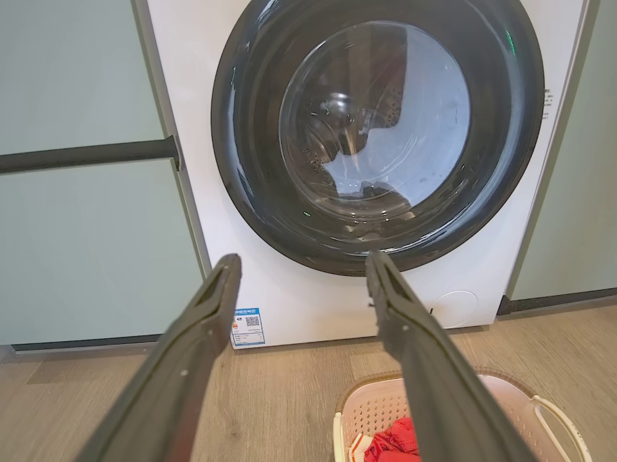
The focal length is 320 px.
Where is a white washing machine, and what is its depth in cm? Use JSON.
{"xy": [366, 108], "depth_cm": 48.3}
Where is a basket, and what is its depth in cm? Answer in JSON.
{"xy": [375, 403], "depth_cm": 49.4}
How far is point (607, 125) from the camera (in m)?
0.528
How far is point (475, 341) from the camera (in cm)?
71.3
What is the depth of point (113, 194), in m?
0.510
